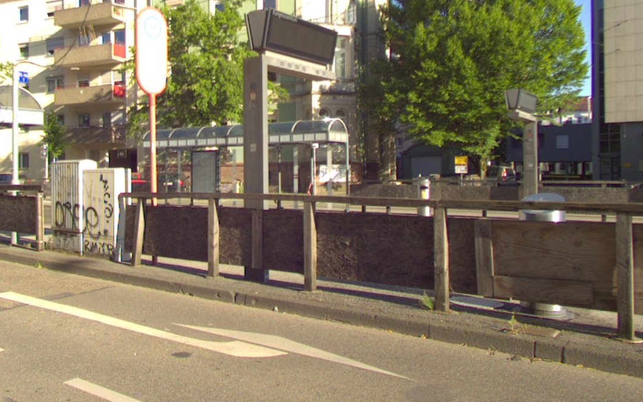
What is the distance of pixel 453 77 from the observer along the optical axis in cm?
2980

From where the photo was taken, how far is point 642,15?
35.8 meters

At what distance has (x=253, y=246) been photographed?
7.01 metres

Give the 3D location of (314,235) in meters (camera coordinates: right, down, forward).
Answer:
(-0.10, 0.36, 6.52)

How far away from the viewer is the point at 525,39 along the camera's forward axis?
30631mm

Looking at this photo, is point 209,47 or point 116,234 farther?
point 209,47

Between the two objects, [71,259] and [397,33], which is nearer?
[71,259]

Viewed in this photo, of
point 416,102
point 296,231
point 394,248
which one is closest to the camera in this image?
point 394,248

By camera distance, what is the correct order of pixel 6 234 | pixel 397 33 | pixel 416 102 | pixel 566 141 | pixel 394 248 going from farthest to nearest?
pixel 566 141 → pixel 397 33 → pixel 416 102 → pixel 6 234 → pixel 394 248

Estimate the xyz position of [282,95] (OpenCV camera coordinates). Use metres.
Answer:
(-2.05, -5.40, 31.25)

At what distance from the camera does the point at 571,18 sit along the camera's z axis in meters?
33.7

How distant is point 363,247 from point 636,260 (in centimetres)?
229

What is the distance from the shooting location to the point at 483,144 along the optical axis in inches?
1385

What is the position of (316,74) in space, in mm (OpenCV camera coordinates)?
(-84, -1654, 8098)

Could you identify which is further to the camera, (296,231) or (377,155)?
(377,155)

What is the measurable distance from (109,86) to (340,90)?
15.4m

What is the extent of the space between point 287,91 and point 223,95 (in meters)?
6.99

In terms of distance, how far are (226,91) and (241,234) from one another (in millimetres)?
23181

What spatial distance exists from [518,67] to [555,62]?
2.07m

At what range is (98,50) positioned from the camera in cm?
3813

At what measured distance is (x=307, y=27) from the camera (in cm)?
773

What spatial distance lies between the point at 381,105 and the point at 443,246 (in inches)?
1034

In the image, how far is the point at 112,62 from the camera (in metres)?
38.6
